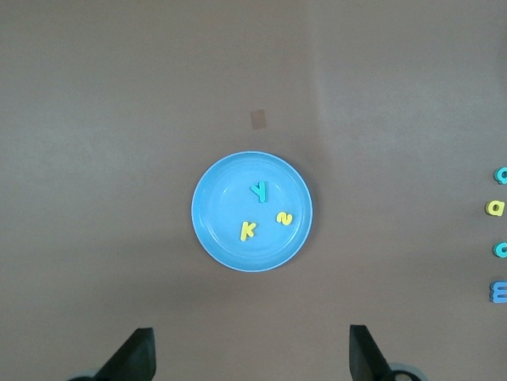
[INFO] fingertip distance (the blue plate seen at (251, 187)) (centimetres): 39.8
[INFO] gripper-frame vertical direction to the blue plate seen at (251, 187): up
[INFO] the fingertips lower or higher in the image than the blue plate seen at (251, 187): lower
